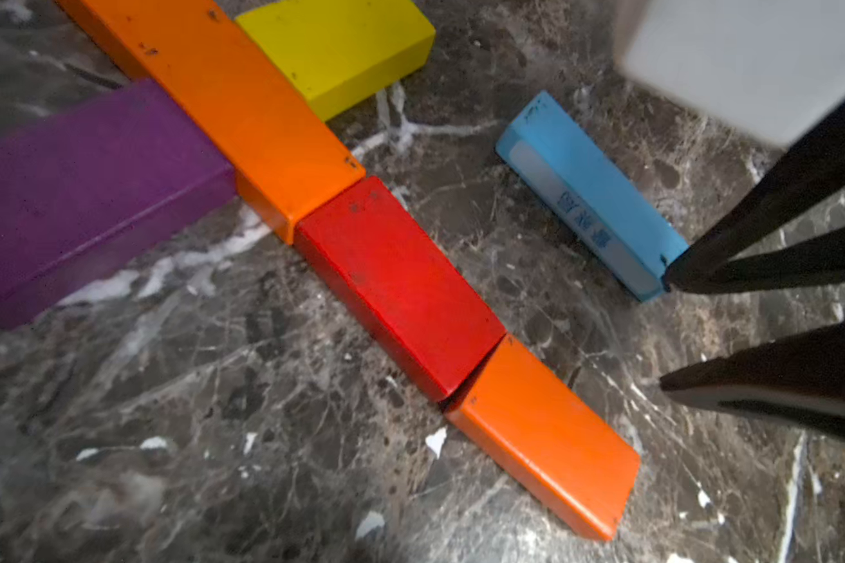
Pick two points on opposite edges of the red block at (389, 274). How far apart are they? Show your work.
Actual size ≈ 6.0 cm
Edges: (327, 202), (472, 371)
Apparent size = √((472 − 327)² + (371 − 202)²) = 223 px
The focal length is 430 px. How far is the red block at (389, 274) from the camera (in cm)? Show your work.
Depth = focal length × actual size / apparent size = 430 × 6.0 / 223 = 11.6 cm
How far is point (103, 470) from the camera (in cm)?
9.7
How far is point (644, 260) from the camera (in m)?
0.171
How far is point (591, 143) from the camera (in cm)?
17.6
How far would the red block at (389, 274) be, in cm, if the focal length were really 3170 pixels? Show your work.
Depth = focal length × actual size / apparent size = 3170 × 6.0 / 223 = 85.3 cm
